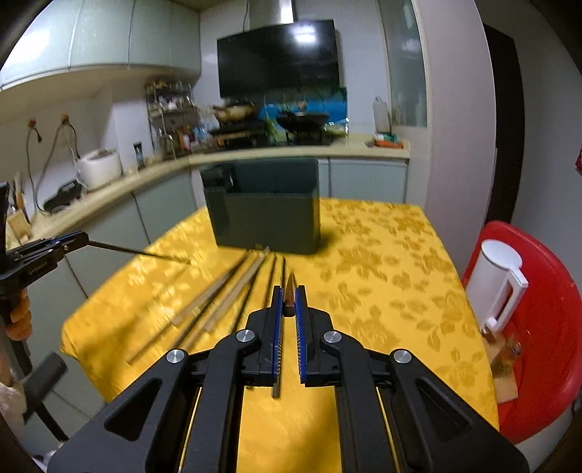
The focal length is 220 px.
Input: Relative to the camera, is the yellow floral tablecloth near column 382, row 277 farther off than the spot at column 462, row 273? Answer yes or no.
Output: No.
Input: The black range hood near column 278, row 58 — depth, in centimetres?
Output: 112.3 cm.
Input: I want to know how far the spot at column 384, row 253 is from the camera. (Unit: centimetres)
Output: 38.7 cm.
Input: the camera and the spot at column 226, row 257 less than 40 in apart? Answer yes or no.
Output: Yes.
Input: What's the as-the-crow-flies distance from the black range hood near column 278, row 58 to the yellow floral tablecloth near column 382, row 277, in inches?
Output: 58.8 in.
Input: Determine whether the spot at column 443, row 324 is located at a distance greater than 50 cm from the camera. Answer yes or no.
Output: No.
